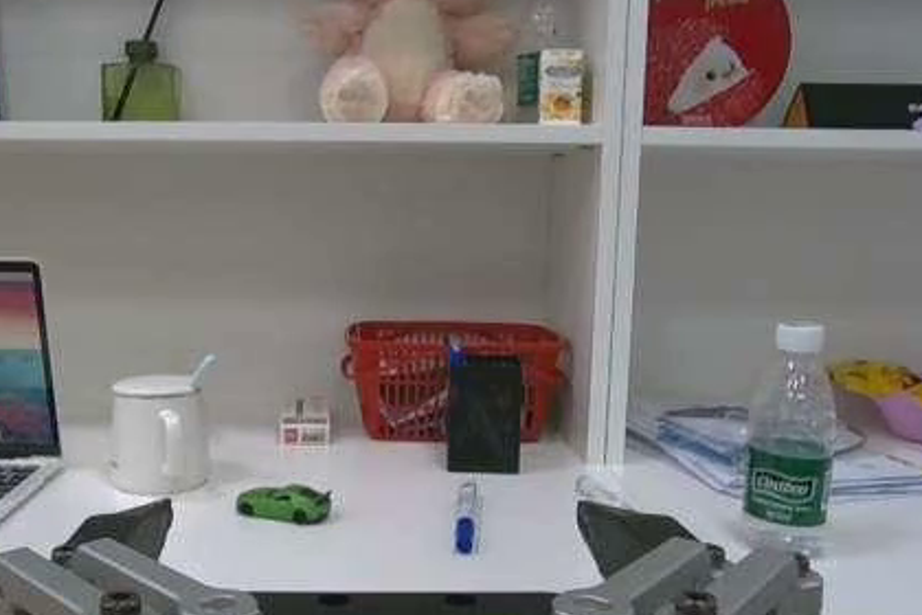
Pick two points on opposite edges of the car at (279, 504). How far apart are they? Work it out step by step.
Actual size ≈ 7.8 cm
Opposite edges: (235, 504), (332, 504)
Size in pixels = 332 - 235 = 97 px
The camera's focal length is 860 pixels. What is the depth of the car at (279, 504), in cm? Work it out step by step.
Depth = focal length × actual size / size in pixels = 860 × 7.8 / 97 = 69.2 cm
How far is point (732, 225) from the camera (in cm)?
100.7
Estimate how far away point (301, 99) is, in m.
1.01
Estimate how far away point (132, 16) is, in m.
1.00
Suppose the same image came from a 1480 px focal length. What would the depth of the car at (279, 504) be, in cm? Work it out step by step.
Depth = focal length × actual size / size in pixels = 1480 × 7.8 / 97 = 119.0 cm
